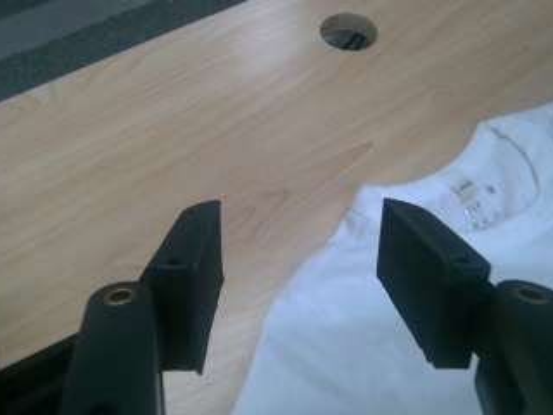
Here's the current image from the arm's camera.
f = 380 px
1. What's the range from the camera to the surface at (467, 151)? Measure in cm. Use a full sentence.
From the lens, the surface at (467, 151) is about 27 centimetres away.
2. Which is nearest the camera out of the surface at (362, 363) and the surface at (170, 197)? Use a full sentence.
Of the surface at (170, 197) and the surface at (362, 363), the one nearer the lens is the surface at (362, 363).
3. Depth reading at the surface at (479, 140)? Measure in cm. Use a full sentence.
From the look of it, the surface at (479, 140) is 27 centimetres from the camera.
